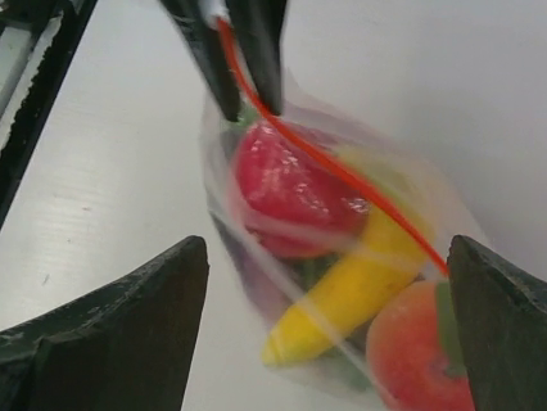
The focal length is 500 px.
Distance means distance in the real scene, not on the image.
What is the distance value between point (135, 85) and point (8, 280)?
0.18 metres

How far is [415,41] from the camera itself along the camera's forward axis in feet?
1.60

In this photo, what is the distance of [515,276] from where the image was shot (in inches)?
4.09

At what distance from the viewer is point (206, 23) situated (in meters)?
0.17

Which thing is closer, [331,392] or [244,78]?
[244,78]

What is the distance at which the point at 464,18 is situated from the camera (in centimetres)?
50.4

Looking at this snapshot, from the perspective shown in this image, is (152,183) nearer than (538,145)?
Yes

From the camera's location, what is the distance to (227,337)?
1.229 ft

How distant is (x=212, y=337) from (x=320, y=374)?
0.08 metres

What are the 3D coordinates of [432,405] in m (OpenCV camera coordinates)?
(0.072, 0.091, 0.224)

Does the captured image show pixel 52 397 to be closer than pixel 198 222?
Yes

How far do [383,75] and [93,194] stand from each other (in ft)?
0.91

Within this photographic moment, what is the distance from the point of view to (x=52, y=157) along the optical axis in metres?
0.42

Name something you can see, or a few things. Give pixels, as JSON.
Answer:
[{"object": "bag", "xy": [421, 220]}]

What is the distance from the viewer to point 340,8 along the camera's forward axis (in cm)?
49.5

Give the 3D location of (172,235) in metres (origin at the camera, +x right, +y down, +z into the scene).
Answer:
(-0.077, 0.023, 0.400)

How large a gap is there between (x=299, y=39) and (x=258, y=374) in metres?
0.30

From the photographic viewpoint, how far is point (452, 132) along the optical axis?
1.485 ft
